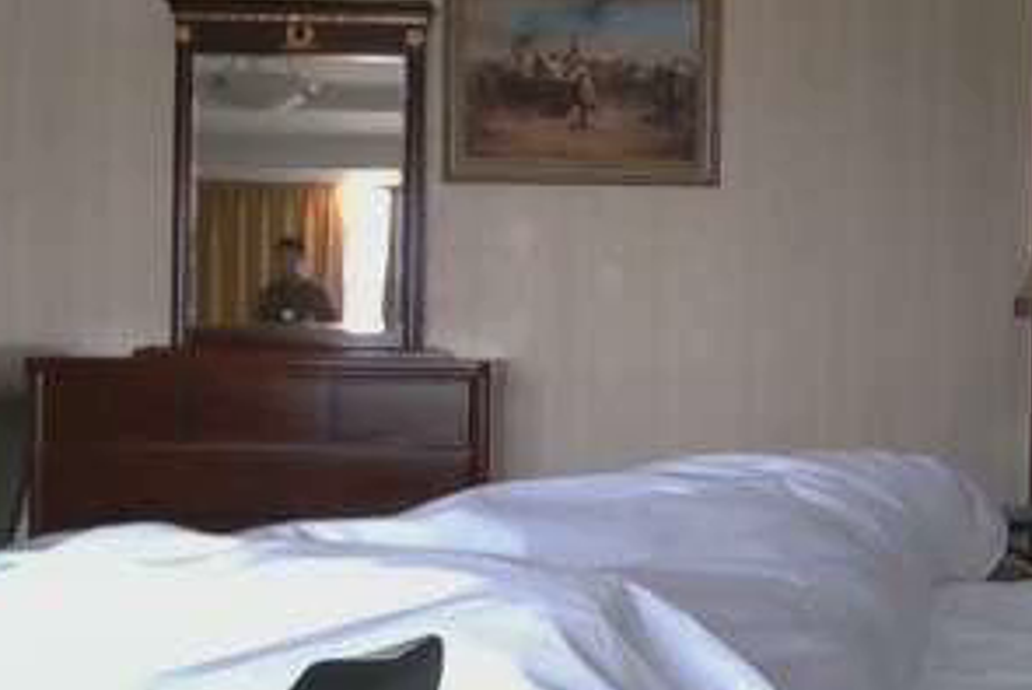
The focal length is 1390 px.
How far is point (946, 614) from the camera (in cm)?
182.9
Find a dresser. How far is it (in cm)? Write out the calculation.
Position in the image: (201, 436)
Opposite edges: (33, 443), (491, 428)
Apparent size = √((491 − 33)² + (443 − 428)²) = 458 px
Real size ≈ 112.7 cm
Distance from the camera = focal length × real size ÷ apparent size = 1390 × 112.7 ÷ 458 = 342.0 cm
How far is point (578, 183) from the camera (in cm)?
393.1
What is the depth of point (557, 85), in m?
3.914
